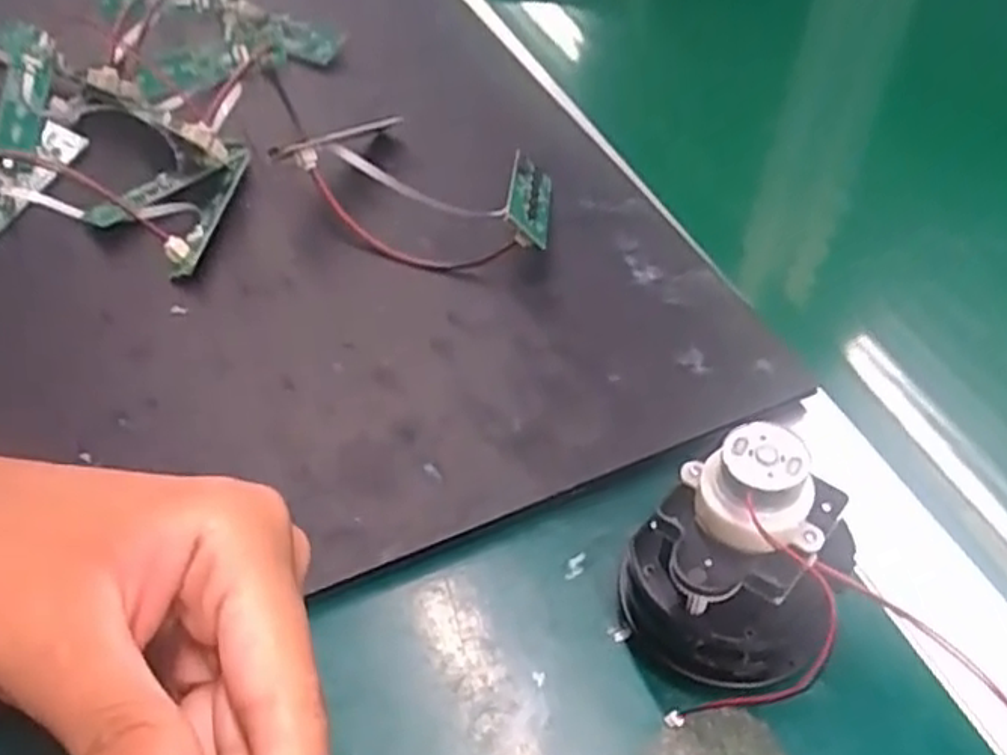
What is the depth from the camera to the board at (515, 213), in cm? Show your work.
Edge pixels: (269, 150), (549, 231)
Real size parallel to the image plane ≈ 13.3 cm
Size in pixels = √((549 − 269)² + (231 − 150)²) = 291 px
Focal length ≈ 880 px
Distance from the camera = focal length × real size / size in pixels = 880 × 13.3 / 291 = 40.2 cm
